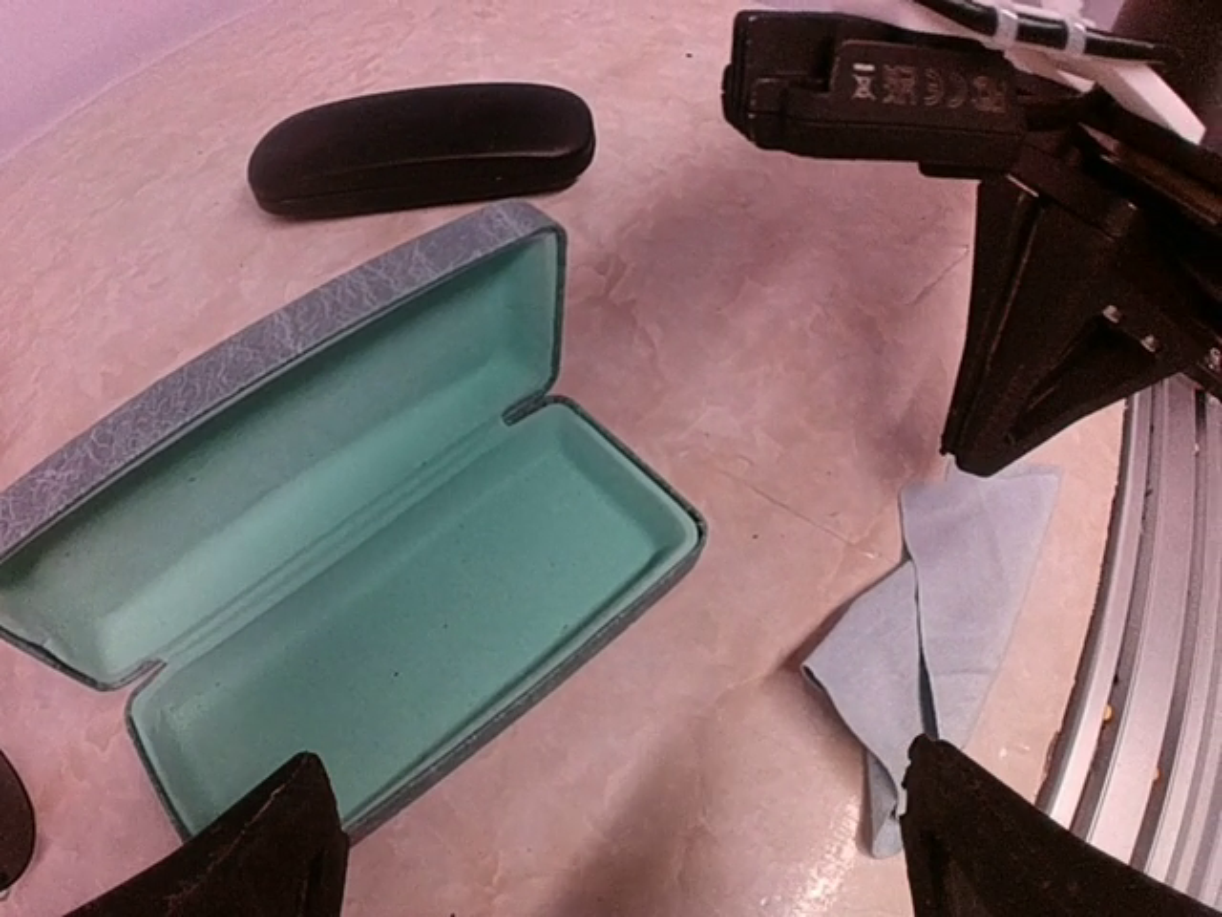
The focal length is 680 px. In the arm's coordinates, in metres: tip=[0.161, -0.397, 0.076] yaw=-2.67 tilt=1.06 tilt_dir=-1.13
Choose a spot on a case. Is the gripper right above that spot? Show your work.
Case: at (346, 543)
Spot straight below the gripper: (606, 822)
Error right in the image ≈ -0.071 m
Error up in the image ≈ 0.070 m
Image right, in the arm's axes = (cos(yaw), sin(yaw)) = (cos(-2.67), sin(-2.67)) = (-0.891, -0.454)
Image up, in the arm's axes = (-sin(yaw), cos(yaw)) = (0.454, -0.891)
Move = error right × image right + error up × image up = -0.071 × (-0.891, -0.454) + 0.070 × (0.454, -0.891) = (0.095, -0.030) m
New position = tip + move = (0.161, -0.397) + (0.095, -0.030) = (0.256, -0.427) m
Distance to move = √(0.095² + (-0.030)²) = 0.100 m
Lined up (within 0.02 m)? 0.100 ≥ 0.02, so no
